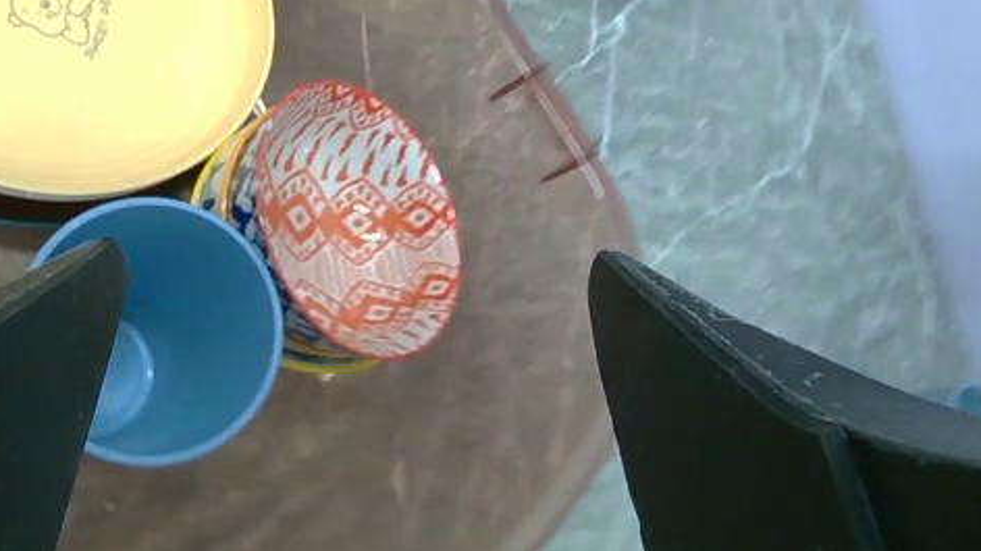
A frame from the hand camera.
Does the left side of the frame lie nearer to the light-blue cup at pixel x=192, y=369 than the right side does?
yes

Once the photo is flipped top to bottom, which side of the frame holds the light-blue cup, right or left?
left

